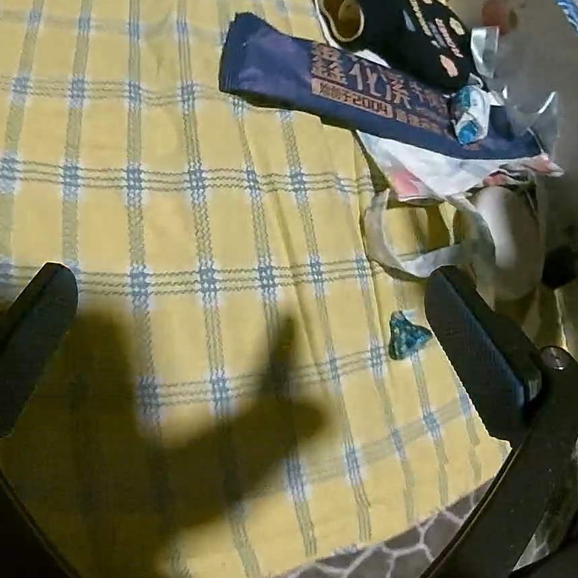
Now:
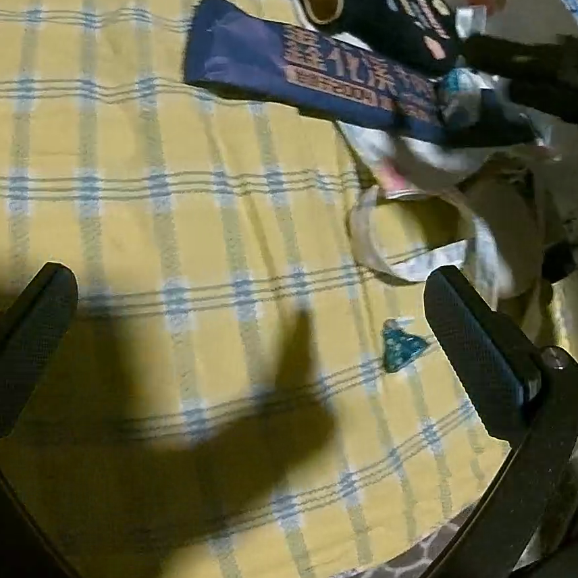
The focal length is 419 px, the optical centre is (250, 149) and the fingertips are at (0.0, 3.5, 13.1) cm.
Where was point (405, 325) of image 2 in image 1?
[410, 316]
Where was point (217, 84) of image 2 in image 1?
[250, 92]
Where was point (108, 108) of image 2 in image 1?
[152, 109]
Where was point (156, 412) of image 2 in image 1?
[186, 379]
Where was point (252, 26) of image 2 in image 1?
[282, 42]
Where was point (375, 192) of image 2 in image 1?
[387, 195]
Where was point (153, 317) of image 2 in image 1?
[188, 294]
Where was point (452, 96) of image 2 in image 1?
[463, 112]
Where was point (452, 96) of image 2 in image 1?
[463, 111]
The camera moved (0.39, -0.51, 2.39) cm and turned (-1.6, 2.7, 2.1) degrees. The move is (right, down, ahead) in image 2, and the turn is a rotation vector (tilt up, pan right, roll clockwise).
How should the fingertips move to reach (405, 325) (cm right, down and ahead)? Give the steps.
Same point in image 1: (410, 316)
Lens distortion: large, but it has little effect on this depth
Without the rotation = (410, 316) rotated by (1.6, -2.7, -2.1) degrees = (392, 294)
Disparity in y = 294 − 325 = -31 px
Pixels from centre = 294 − 149 = 145 px
Depth = (focal length × move down − pixels from centre × move ahead) / disparity = (419 × (-0.51) − 145 × 2.39) / (-31) = (-213.69 − 346.55) / (-31) = -560.24 / (-31) = 18.1 cm
Right of the camera ≈ 7.5 cm
Down from the camera ≈ 8.6 cm
From the fingertips = (right, down, depth) − fingertips = (7.5, 8.6, 18.1) − (0.0, 3.5, 13.1) = (7.5, 5.1, 5.0) cm
Is that point where the fingertips would close? no
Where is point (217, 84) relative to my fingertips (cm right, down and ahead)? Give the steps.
Same point in image 1: (250, 92)
Lens distortion: small
Without the rotation = (250, 92) rotated by (1.6, -2.7, -2.1) degrees = (228, 80)
Disparity in x = 228 − 217 = 11 px
Pixels from centre = 228 − 250 = -22 px
Depth = (focal length × move right − pixels from centre × move ahead) / disparity = (419 × 0.39 − (-22) × 2.39) / 11 = (163.41 − (-52.58)) / 11 = 215.99 / 11 = 19.6 cm
Right of the camera = (x − centre x) × depth / focal length = (217 − 250) × 19.6 / 419 = -1.5 cm
Down from the camera = (y − centre y) × depth / focal length = (84 − 149) × 19.6 / 419 = -3.0 cm
From the fingertips = (right, down, depth) − fingertips = (-1.5, -3.0, 19.6) − (0.0, 3.5, 13.1) = (-1.5, -6.5, 6.5) cm
Is that point where the fingertips would close? no
